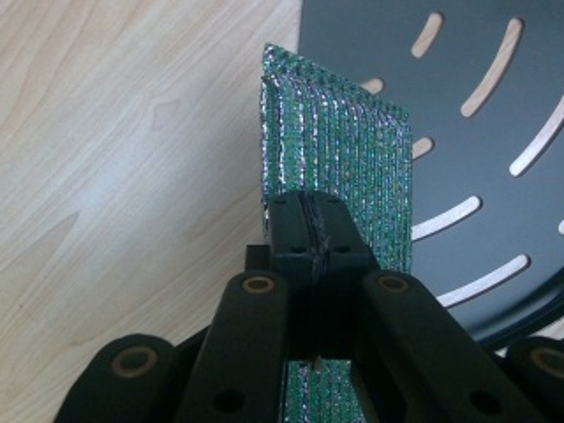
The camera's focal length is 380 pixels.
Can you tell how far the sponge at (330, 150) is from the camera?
0.137 meters
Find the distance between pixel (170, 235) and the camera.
0.208 meters
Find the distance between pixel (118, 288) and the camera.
0.210 meters
